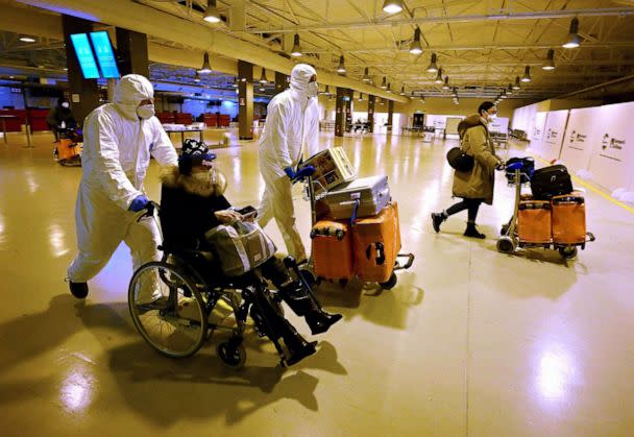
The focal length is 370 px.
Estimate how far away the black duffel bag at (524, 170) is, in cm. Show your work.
Opposite edges: (504, 170), (534, 170)
Physical size ~ 28.2 cm
Apparent size = 534 - 504 = 30 px
Depth = focal length * physical size / apparent size = 370 * 28.2 / 30 = 347.8 cm
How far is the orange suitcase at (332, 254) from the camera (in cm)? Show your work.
Opposite edges: (332, 220), (332, 280)
Physical size ~ 39.6 cm
Apparent size = 280 - 220 = 60 px
Depth = focal length * physical size / apparent size = 370 * 39.6 / 60 = 244.2 cm
